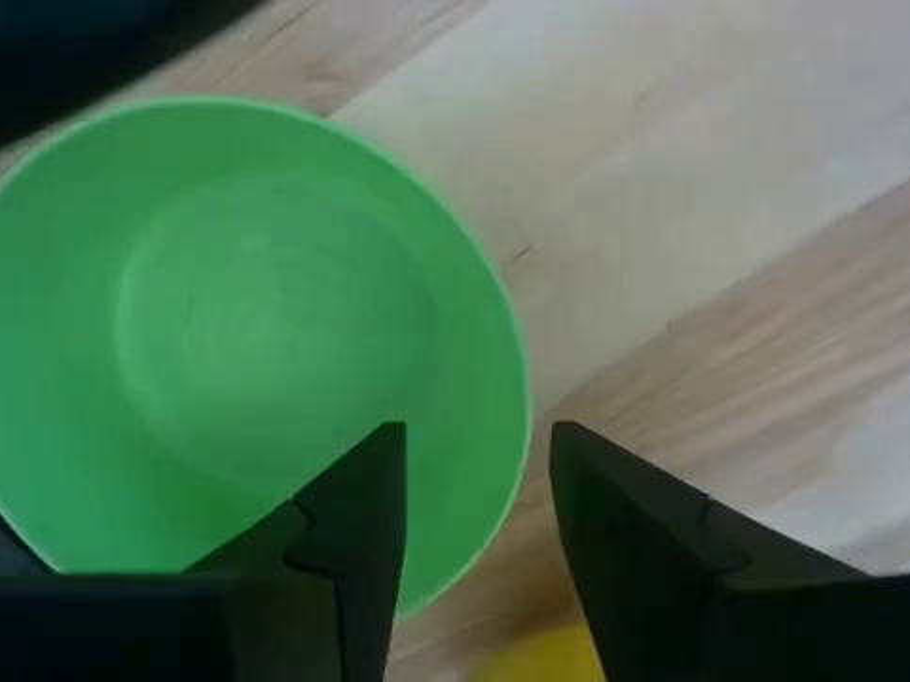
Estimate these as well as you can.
- claw alignment to the plain bright green mini bowl at (226, 341): left 0.06 meters, up 0.00 meters
- depth to the plain bright green mini bowl at (226, 341): 0.16 meters
